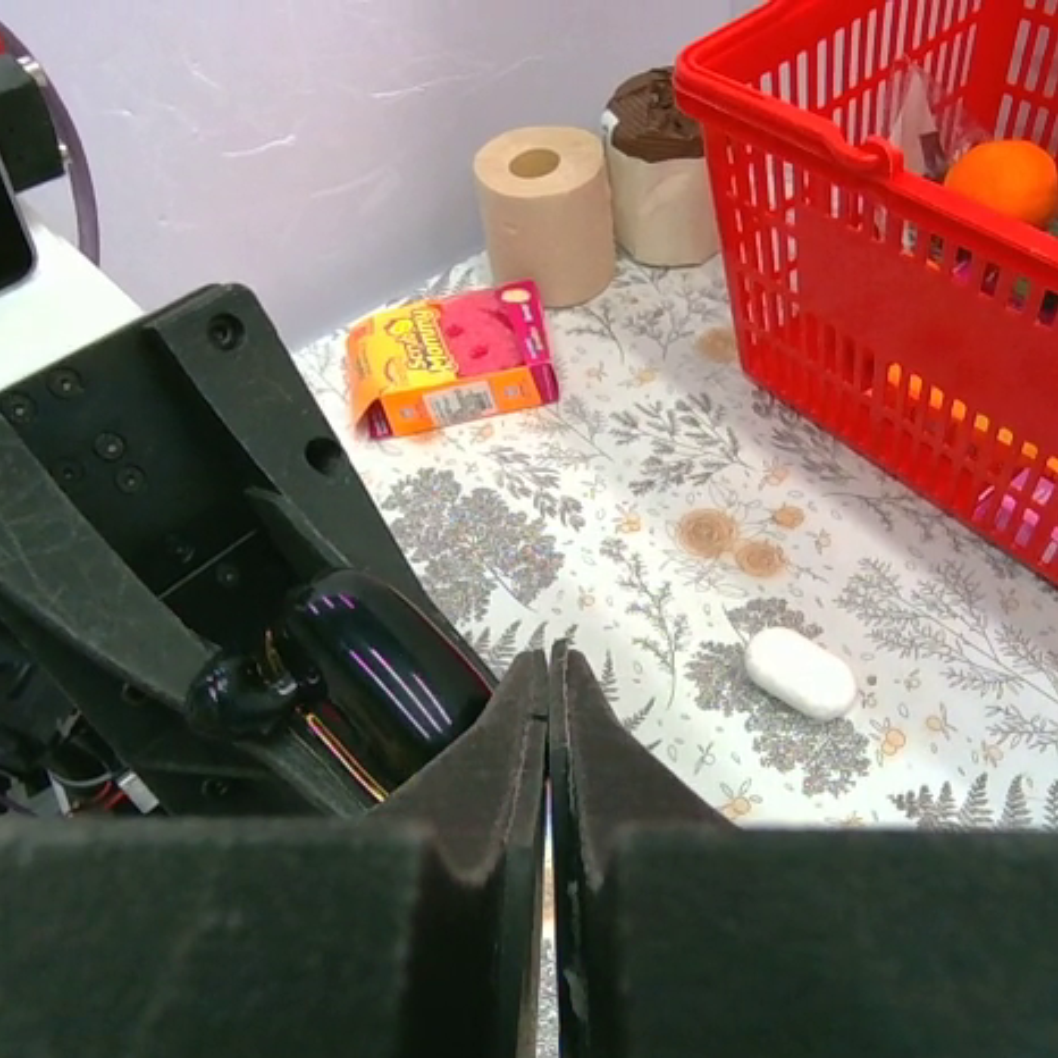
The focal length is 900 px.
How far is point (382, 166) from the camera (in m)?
0.766
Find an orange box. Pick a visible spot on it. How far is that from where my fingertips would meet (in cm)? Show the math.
Where the fingertips would meet: at (551, 669), depth: about 14.9 cm
Orange box: at (464, 357), depth: about 67.6 cm
Ahead = object depth - fingertip depth = 67.6 - 14.9 = 52.7 cm
Right of the fingertips: about -7.1 cm
Down from the fingertips: about -16.8 cm
Straight-line distance = sqrt(ahead^2 + right^2 + down^2) = sqrt(52.7^2 + (-7.1)^2 + (-16.8)^2) = 55.8 cm
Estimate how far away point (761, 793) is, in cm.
49.4
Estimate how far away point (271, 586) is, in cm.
20.7
